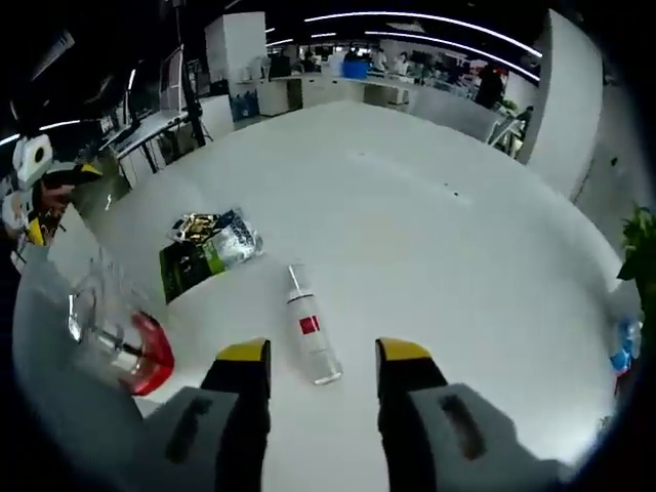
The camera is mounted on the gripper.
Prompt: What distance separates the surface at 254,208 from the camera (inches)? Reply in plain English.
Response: Seen from the camera, the surface at 254,208 lies at a depth of 13.1 inches.

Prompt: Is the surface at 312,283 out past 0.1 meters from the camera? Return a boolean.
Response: True

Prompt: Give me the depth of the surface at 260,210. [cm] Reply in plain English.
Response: Seen from the camera, the surface at 260,210 lies at a depth of 32.9 centimeters.

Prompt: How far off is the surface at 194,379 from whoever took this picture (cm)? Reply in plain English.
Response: The camera sees the surface at 194,379 at a depth of 15.7 centimeters.

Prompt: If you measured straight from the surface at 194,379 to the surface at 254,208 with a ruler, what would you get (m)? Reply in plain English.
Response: The actual distance between the surface at 194,379 and the surface at 254,208 is close to 0.264 meters.

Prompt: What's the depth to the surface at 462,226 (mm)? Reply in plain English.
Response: The distance from the camera to the surface at 462,226 is 298 millimeters.

